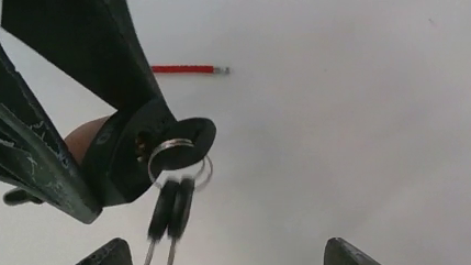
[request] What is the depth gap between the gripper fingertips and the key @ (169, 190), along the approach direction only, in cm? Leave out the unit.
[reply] 3
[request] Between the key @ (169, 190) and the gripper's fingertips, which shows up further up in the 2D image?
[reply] the key @ (169, 190)
